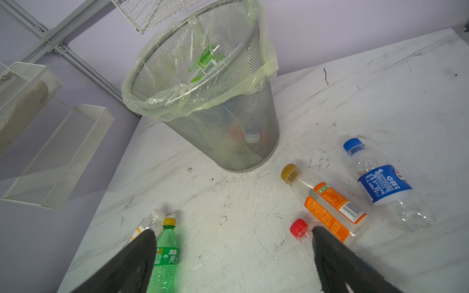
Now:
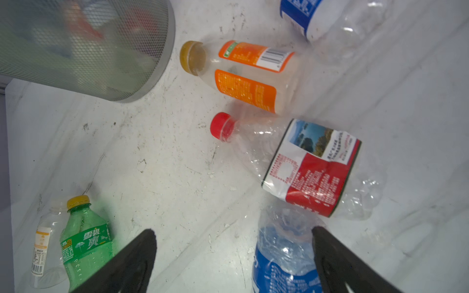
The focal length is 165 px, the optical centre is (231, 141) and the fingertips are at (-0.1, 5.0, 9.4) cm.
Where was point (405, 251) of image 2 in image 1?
out of view
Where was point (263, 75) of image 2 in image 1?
[342, 219]
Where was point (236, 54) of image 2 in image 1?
[326, 196]
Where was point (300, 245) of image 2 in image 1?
out of view
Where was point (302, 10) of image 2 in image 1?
[374, 191]
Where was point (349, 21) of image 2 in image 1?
[405, 215]
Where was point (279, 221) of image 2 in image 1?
out of view
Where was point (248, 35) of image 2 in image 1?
[329, 174]
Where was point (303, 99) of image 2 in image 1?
[363, 240]
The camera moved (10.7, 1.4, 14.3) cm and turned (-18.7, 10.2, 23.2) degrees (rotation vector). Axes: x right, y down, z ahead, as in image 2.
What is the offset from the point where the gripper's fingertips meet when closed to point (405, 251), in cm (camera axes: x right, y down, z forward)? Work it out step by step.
Same point in image 1: out of view, so can't triangulate
Depth ~ 15.4 cm
Right of the camera ~ 16.3 cm
Down from the camera ~ 9.6 cm
Offset = (right, down, depth) - fingertips = (16.3, 9.6, 15.4) - (-0.1, 5.0, 9.4) = (16.4, 4.6, 6.0) cm
Between the fingers? no
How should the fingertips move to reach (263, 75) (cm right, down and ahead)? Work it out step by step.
Same point in image 1: (342, 219)
Lens distortion: small, but non-square pixels can throw off triangulation
Depth ~ 15.3 cm
Right of the camera ~ 3.0 cm
Down from the camera ~ -5.7 cm
Offset = (right, down, depth) - fingertips = (3.0, -5.7, 15.3) - (-0.1, 5.0, 9.4) = (3.1, -10.7, 5.9) cm
Between the fingers? no
